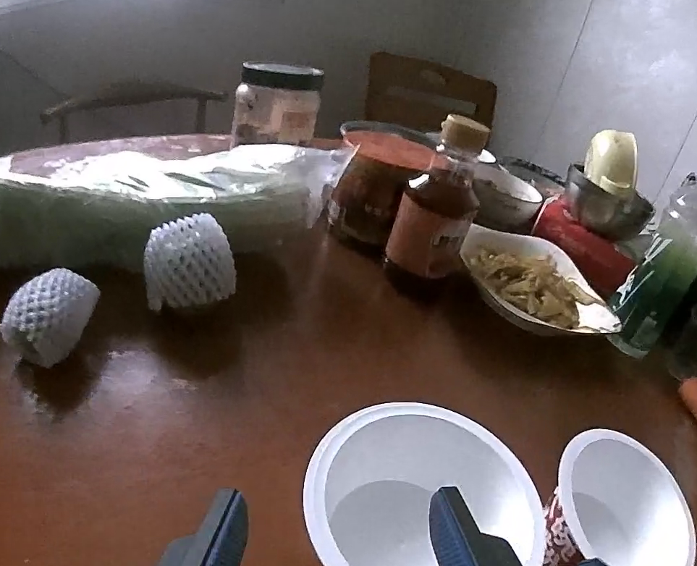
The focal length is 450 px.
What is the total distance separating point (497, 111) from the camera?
4.138 ft

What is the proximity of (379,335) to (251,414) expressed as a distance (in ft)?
0.390

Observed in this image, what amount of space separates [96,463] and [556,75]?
1282mm

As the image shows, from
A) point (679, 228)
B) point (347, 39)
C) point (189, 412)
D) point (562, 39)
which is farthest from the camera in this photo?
point (347, 39)

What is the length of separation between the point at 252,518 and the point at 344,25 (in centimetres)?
133.6

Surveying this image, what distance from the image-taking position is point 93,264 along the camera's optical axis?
0.301 metres

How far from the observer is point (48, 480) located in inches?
6.77

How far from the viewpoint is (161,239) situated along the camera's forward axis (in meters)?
0.261

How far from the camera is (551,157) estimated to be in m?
1.091

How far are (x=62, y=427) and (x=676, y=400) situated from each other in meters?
0.527

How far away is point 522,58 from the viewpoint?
1.127m

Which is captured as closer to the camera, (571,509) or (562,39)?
(571,509)

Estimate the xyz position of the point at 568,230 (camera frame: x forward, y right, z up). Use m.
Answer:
(0.467, 0.250, 0.071)

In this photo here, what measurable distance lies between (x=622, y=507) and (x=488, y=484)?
12.1 cm

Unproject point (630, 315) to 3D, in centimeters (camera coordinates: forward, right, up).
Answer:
(38.1, 28.2, -1.8)

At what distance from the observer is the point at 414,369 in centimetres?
30.1

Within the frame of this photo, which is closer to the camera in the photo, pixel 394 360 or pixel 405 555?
pixel 405 555

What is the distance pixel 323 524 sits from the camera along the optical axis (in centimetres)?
14.5

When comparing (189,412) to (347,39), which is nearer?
(189,412)

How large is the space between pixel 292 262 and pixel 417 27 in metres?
1.231

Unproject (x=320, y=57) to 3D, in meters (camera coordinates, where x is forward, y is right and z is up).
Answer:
(1.215, -0.077, 0.687)

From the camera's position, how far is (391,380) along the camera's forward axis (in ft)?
0.946

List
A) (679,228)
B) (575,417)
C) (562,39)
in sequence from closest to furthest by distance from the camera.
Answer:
(575,417) → (679,228) → (562,39)
